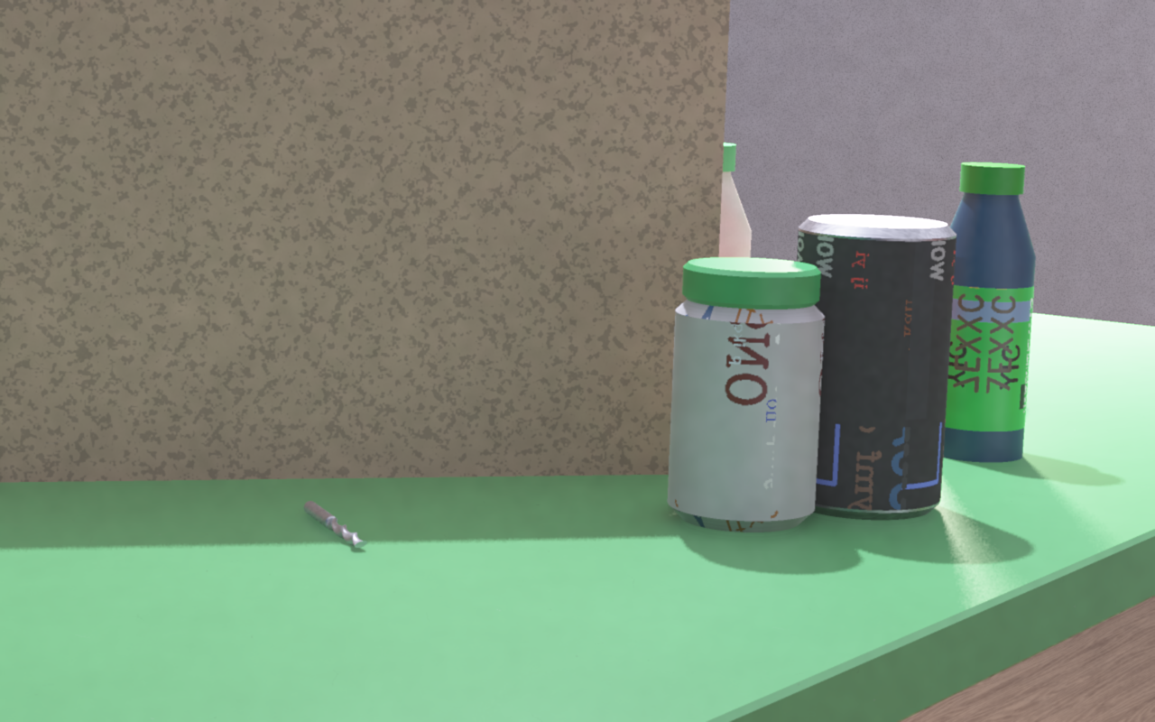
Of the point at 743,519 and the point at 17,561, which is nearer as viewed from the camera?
the point at 17,561

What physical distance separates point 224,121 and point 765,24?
192.61 inches

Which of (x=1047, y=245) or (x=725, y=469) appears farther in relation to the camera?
(x=1047, y=245)

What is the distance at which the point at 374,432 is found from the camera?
1.002 metres

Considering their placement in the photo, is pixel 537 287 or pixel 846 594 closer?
pixel 846 594

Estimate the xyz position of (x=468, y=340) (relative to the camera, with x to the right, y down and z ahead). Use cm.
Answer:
(-4.8, -0.9, 100.6)

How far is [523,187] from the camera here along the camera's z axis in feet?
3.283

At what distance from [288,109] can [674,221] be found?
0.177 m

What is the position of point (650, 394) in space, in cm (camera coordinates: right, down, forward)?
(3.2, 1.5, 102.8)

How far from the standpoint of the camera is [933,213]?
17.540ft

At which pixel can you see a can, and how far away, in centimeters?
(882, 361), 94.2 centimeters

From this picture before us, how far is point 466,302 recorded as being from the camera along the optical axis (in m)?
1.003

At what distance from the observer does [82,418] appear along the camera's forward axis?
973 mm

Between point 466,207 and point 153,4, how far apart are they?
0.157 metres

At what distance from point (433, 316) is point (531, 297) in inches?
1.73

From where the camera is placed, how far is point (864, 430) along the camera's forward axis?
37.26 inches

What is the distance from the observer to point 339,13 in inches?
38.24

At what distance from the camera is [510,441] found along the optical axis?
1017 millimetres
